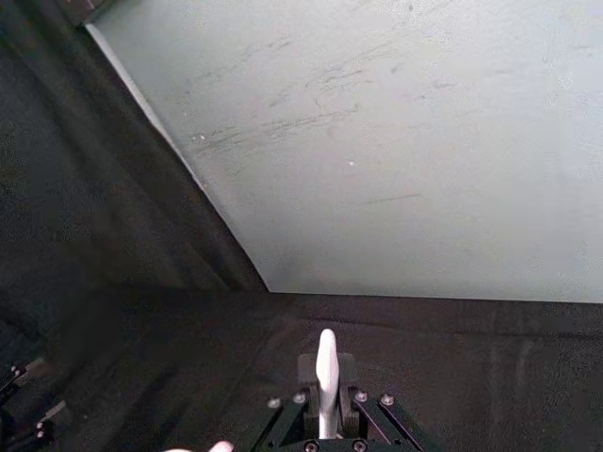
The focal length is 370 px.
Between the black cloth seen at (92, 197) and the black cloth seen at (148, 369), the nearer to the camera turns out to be the black cloth seen at (148, 369).
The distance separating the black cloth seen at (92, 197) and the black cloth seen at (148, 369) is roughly 19 inches.
